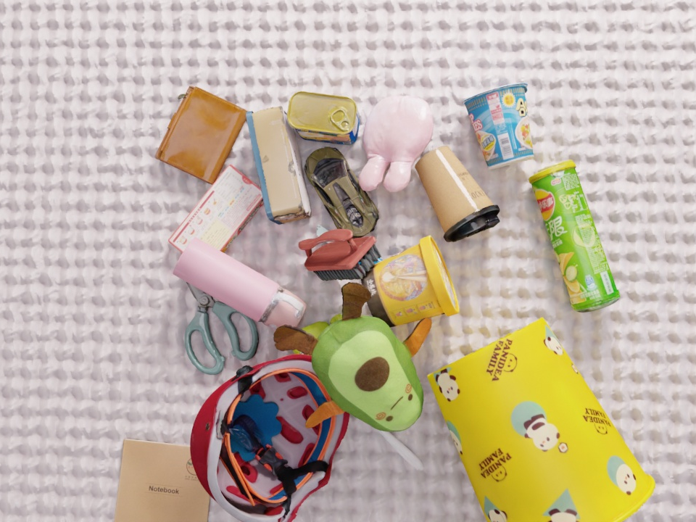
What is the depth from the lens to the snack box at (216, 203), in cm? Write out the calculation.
Opposite edges: (243, 174), (180, 252)
Real size across the line of sight ≈ 15.8 cm
Apparent size = sqrt((243 - 180)^2 + (252 - 174)^2) = 100 px
Focal length ≈ 670 px
Depth = focal length * real size / apparent size = 670 * 15.8 / 100 = 105.9 cm
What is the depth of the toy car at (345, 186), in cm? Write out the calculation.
Opposite edges: (313, 151), (368, 234)
Real size across the line of sight ≈ 15.4 cm
Apparent size = sqrt((368 - 313)^2 + (234 - 151)^2) = 100 px
Depth = focal length * real size / apparent size = 670 * 15.4 / 100 = 103.2 cm
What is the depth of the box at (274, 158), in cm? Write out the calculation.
Opposite edges: (265, 109), (289, 222)
Real size across the line of sight ≈ 17.6 cm
Apparent size = sqrt((289 - 265)^2 + (222 - 109)^2) = 116 px
Depth = focal length * real size / apparent size = 670 * 17.6 / 116 = 101.7 cm
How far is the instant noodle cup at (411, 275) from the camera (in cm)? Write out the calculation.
Opposite edges: (367, 304), (449, 273)
Real size across the line of sight ≈ 12.6 cm
Apparent size = sqrt((449 - 367)^2 + (304 - 273)^2) = 88 px
Depth = focal length * real size / apparent size = 670 * 12.6 / 88 = 95.9 cm
